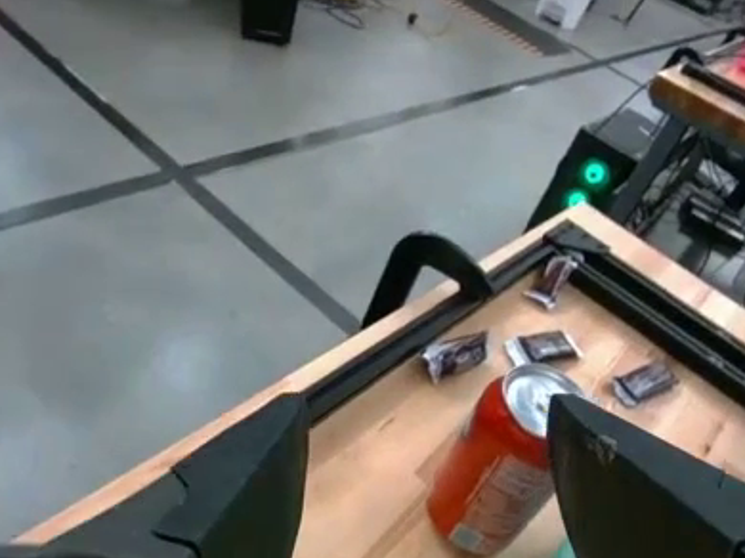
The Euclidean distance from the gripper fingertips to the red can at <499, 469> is twenty-five centimetres.
